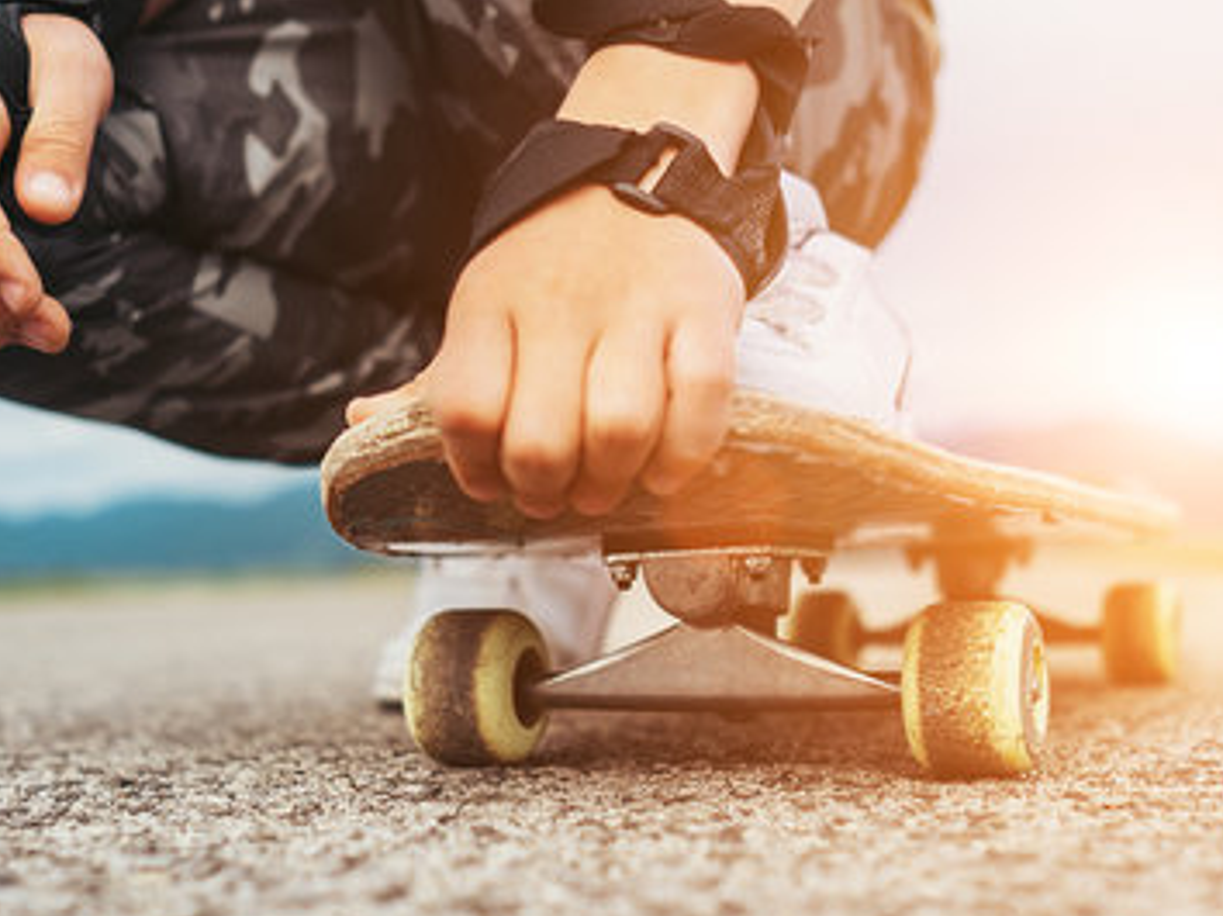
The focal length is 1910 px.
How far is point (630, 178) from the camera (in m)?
0.547
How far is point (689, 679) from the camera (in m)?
0.666
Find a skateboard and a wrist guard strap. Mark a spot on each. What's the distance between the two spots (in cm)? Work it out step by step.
Skateboard: pixel (758, 592), depth: about 66.1 cm
Wrist guard strap: pixel (623, 171), depth: about 54.7 cm
Difference in the image plane: about 13.3 cm
Depth difference = 66.1 - 54.7 = 11.4 cm
Straight-line distance = sqrt(difference in the image plane^2 + depth difference^2) = sqrt(13.3^2 + 11.4^2) = 17.5 cm
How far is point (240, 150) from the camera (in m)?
0.839
